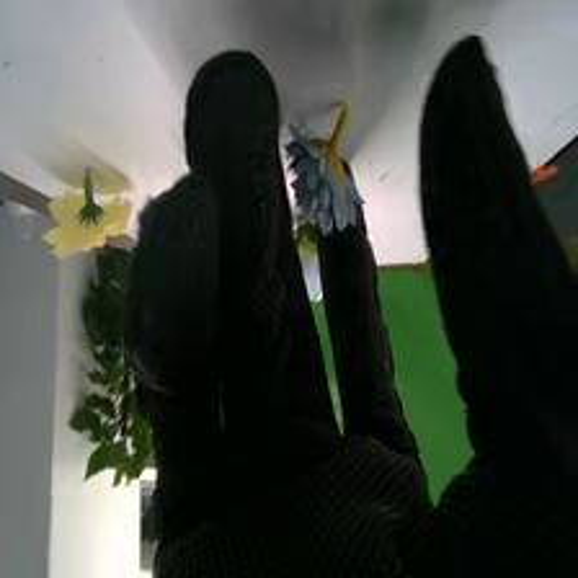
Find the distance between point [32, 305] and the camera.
approx. 2.36 meters

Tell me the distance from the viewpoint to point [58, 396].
approx. 2.37 meters

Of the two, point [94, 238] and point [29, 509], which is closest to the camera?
point [94, 238]

